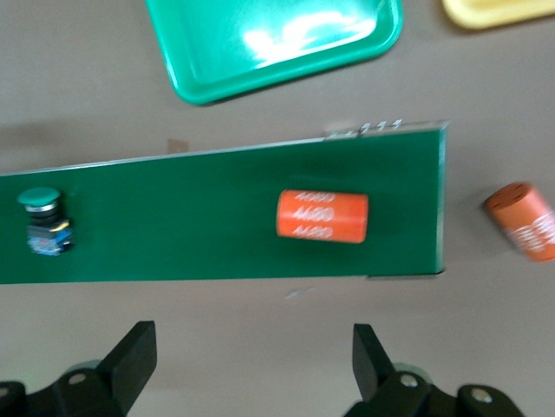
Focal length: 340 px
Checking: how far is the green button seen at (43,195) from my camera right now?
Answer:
0.395 meters
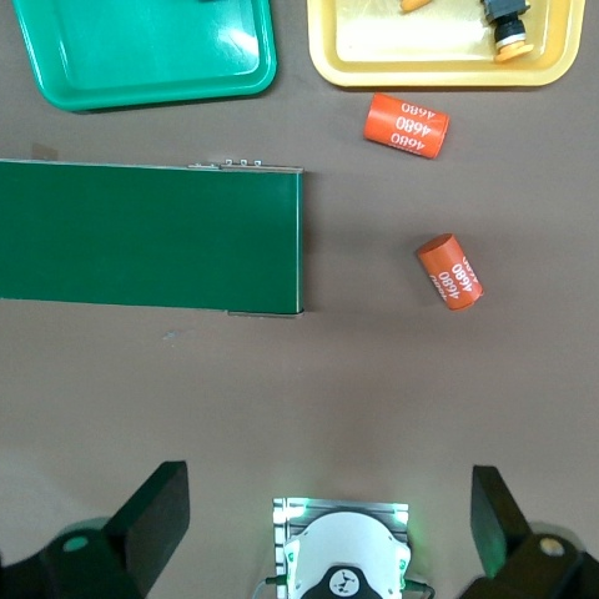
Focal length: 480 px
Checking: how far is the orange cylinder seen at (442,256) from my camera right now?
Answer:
0.532 meters
